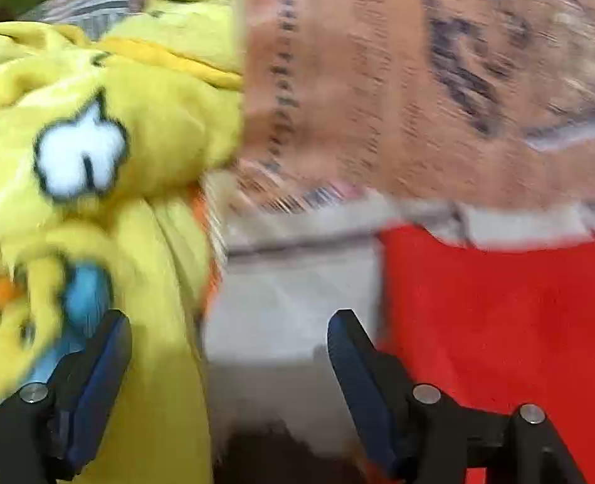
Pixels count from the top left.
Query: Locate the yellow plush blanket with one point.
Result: <26, 205>
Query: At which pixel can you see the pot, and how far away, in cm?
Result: not in view
